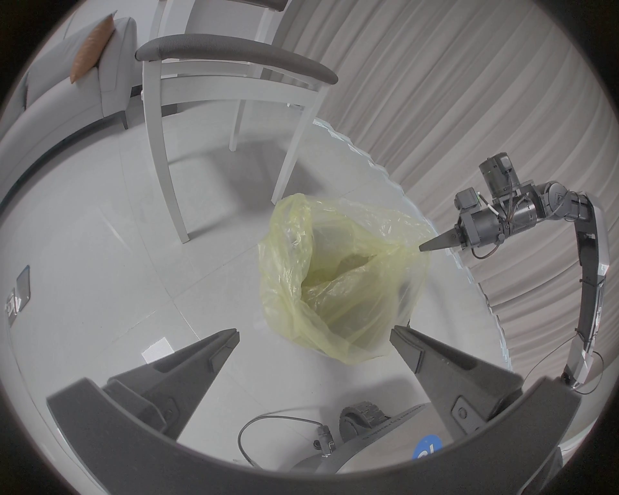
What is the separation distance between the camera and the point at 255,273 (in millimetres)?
449

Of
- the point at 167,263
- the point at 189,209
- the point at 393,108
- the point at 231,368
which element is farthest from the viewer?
the point at 393,108

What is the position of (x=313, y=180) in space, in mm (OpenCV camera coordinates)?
(18, -333, 777)

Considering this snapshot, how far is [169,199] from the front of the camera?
276mm

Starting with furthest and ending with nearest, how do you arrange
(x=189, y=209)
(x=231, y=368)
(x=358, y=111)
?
1. (x=358, y=111)
2. (x=189, y=209)
3. (x=231, y=368)

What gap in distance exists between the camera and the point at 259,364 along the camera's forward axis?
340 mm

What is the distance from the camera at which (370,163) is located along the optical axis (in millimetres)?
1237

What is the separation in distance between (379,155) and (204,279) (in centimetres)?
141.0

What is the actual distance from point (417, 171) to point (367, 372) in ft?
4.378

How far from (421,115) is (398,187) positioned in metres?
0.584

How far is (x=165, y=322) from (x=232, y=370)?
0.633 feet

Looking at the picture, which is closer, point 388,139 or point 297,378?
point 297,378

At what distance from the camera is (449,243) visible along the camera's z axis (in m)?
0.225

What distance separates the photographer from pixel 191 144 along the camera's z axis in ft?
1.921

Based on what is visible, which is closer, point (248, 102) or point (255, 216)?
point (255, 216)

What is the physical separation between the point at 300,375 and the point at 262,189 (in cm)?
62.9

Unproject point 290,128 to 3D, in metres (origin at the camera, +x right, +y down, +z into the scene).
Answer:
(-0.133, -0.851, 1.019)

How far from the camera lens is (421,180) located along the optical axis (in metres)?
1.056

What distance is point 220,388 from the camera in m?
0.277

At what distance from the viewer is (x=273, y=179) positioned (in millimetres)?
669

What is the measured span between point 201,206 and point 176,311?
12.95 inches

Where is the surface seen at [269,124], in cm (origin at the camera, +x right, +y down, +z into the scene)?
(-27.0, -82.3, 93.4)

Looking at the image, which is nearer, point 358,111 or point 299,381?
point 299,381
